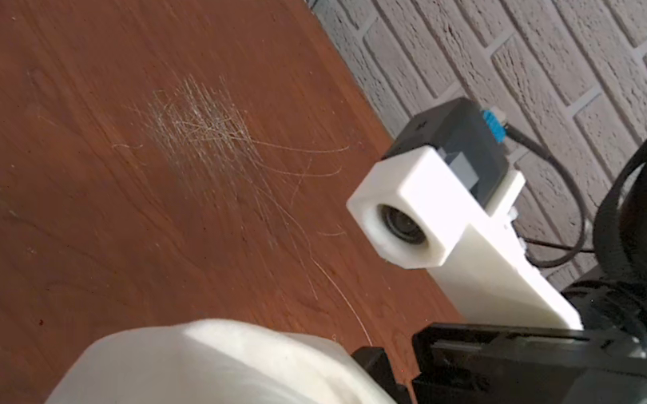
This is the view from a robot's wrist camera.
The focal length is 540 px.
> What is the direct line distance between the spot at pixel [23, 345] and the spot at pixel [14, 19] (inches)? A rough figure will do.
About 10 in.
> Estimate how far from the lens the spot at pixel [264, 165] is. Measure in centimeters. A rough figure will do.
Somewhere near 58 cm.
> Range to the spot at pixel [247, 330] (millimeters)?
I'd estimate 142 mm.
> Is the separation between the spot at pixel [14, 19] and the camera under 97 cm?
Yes
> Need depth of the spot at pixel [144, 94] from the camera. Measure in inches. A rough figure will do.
Around 21 in.
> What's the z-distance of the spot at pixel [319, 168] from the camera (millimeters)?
I'd estimate 631 mm.
